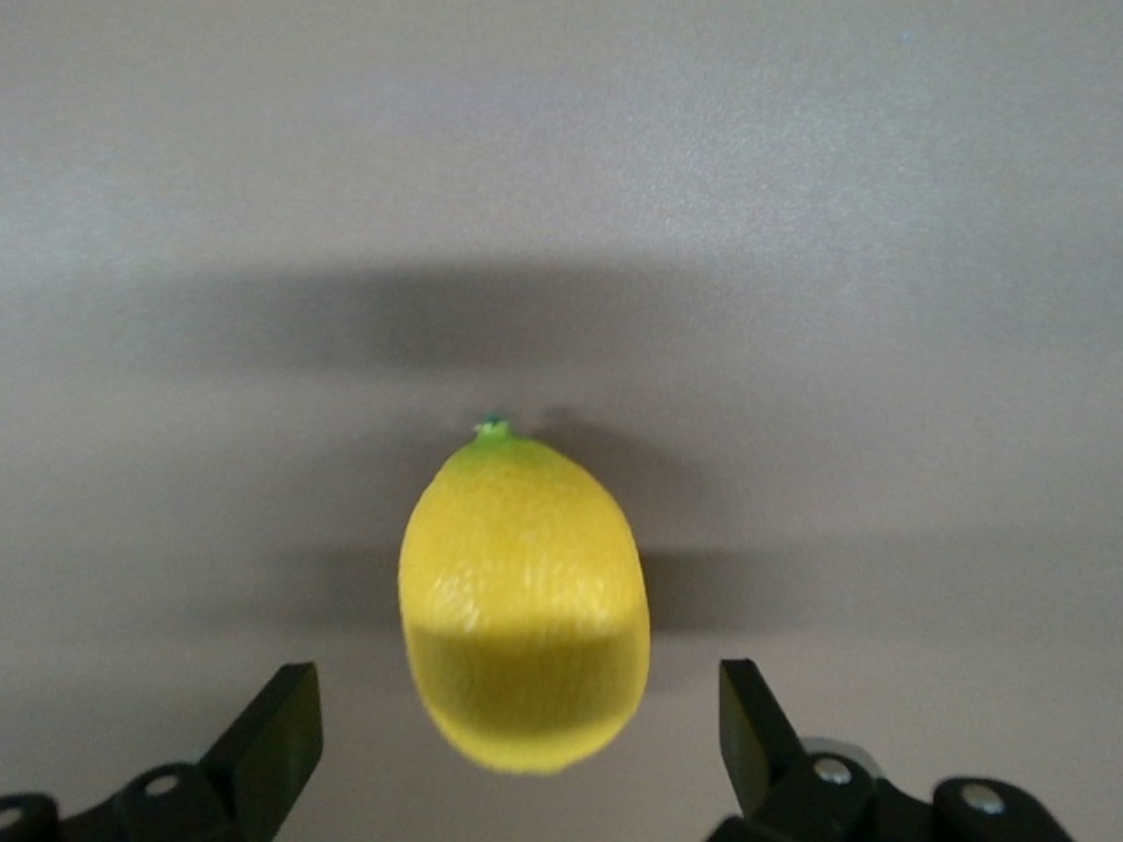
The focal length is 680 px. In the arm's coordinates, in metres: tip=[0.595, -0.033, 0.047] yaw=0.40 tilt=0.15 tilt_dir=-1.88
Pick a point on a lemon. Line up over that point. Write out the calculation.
Lemon: at (525, 599)
Going straight down, the gripper lands at: (521, 670)
Error right in the image ≈ 0.002 m
Error up in the image ≈ 0.022 m
Image right, in the arm's axes = (cos(yaw), sin(yaw)) = (cos(0.40), sin(0.40)) = (0.921, 0.389)
Image up, in the arm's axes = (-sin(yaw), cos(yaw)) = (-0.389, 0.921)
Move = error right × image right + error up × image up = 0.002 × (0.921, 0.389) + 0.022 × (-0.389, 0.921) = (-0.007, 0.021) m
New position = tip + move = (0.595, -0.033) + (-0.007, 0.021) = (0.588, -0.012) m
Length of the move = √((-0.007)² + 0.021²) = 0.022 m
Lined up to begin with (within 0.02 m)? 0.022 ≥ 0.02, so no
